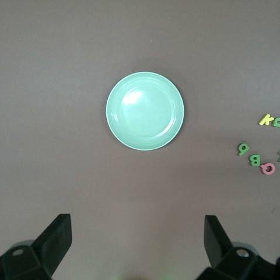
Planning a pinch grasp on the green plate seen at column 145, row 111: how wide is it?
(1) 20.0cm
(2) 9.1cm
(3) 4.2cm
1
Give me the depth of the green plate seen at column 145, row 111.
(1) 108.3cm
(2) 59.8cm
2
